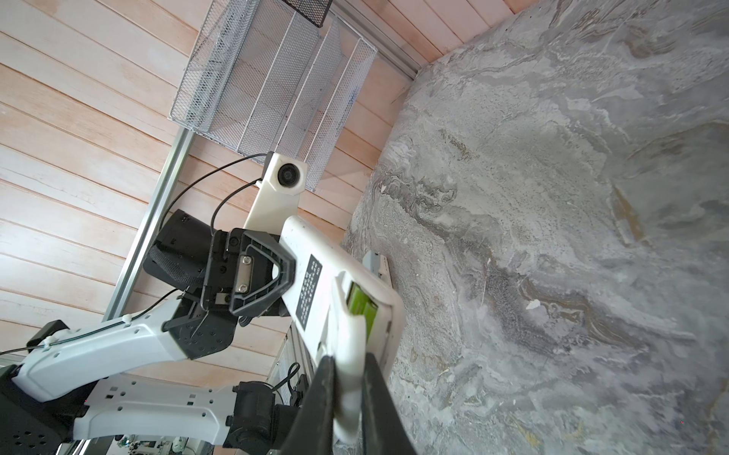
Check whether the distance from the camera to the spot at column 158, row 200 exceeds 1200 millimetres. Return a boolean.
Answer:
False
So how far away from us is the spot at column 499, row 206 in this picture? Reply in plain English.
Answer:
The camera is 297 millimetres from the spot at column 499, row 206.
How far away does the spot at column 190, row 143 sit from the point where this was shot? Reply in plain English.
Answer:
It's 589 millimetres away.
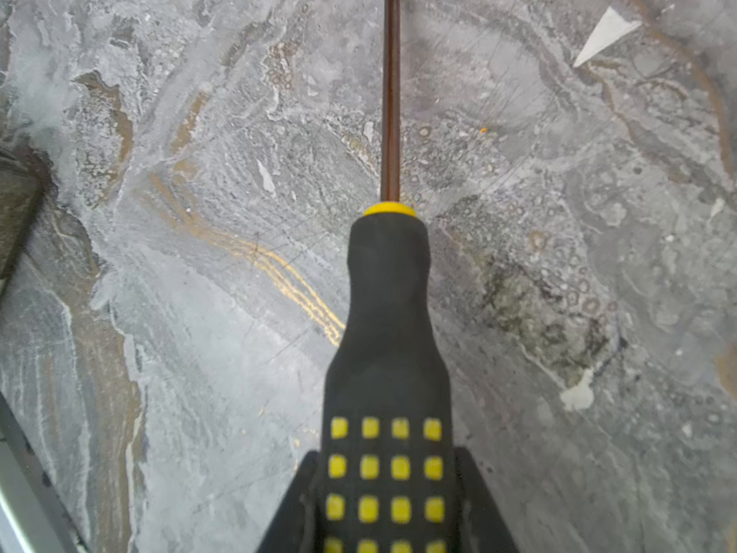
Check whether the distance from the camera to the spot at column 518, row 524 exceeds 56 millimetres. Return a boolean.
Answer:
True
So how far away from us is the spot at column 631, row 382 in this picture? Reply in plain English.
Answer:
The camera is 114 millimetres from the spot at column 631, row 382.
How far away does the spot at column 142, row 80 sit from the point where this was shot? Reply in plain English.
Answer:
It's 166 millimetres away.
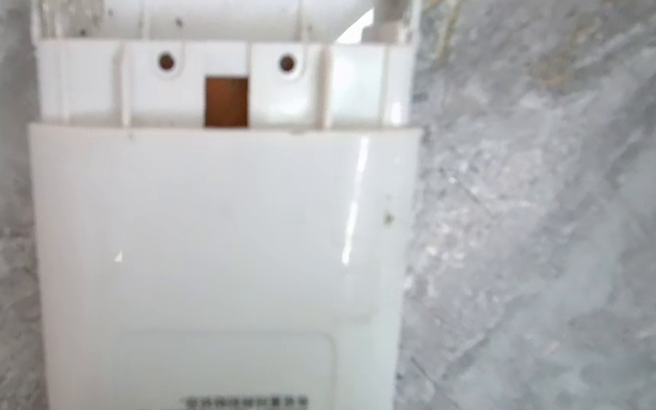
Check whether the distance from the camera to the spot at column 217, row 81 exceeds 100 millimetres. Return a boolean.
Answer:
False
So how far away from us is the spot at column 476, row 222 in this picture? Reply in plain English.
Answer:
The camera is 96 millimetres from the spot at column 476, row 222.
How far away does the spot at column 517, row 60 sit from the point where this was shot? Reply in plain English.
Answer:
It's 90 millimetres away.
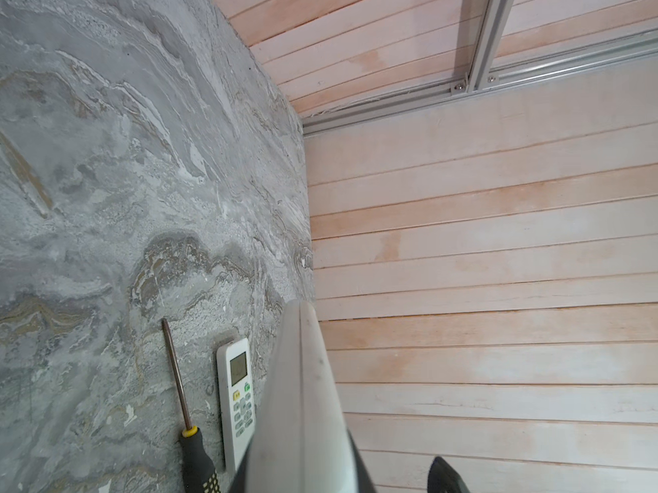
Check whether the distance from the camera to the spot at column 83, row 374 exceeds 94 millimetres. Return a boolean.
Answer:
True
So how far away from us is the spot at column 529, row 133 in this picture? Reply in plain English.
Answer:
The camera is 741 millimetres from the spot at column 529, row 133.
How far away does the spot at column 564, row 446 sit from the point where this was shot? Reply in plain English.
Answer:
It's 688 millimetres away.
